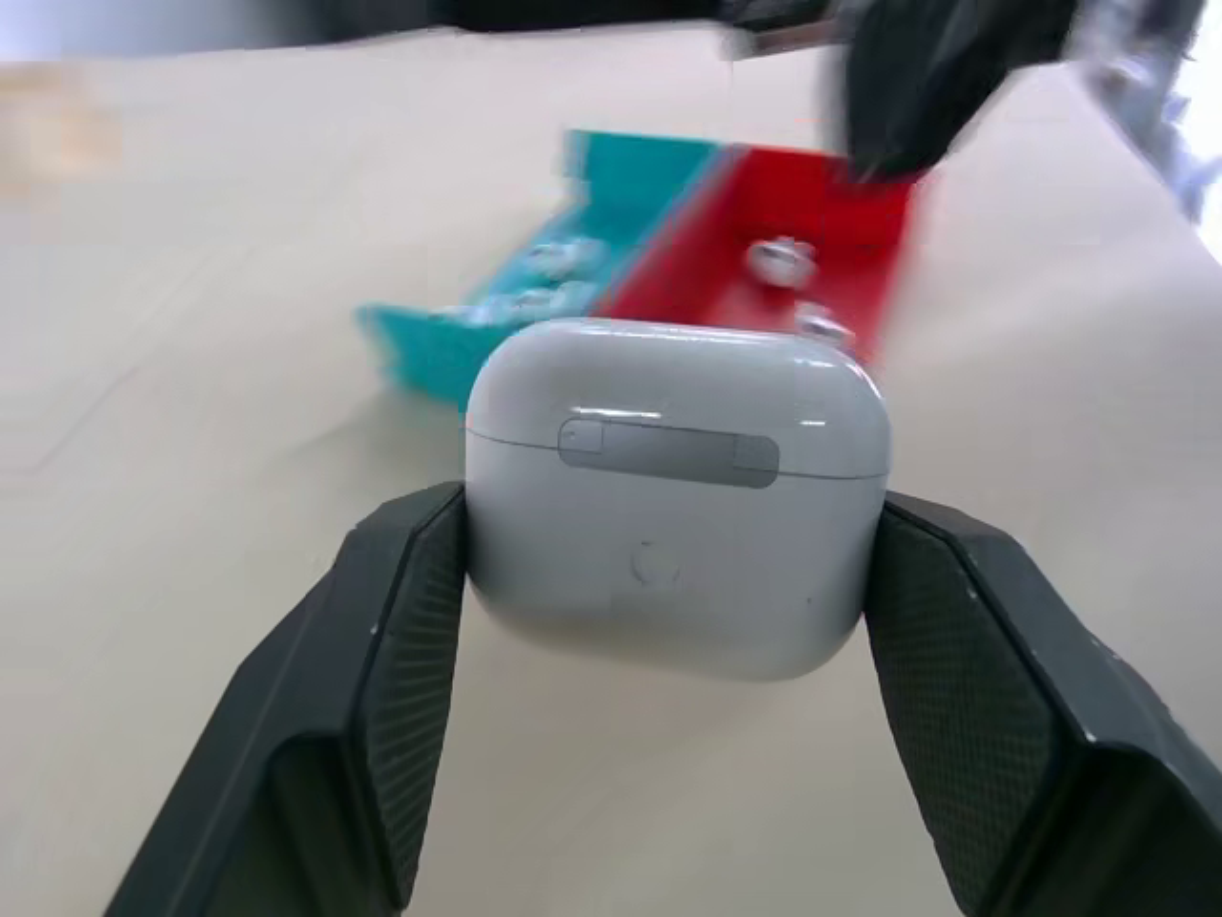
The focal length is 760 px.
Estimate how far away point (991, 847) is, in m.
0.065
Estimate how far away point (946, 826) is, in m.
0.073
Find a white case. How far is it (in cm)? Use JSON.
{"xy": [676, 482], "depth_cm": 8.9}
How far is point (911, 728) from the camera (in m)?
0.083
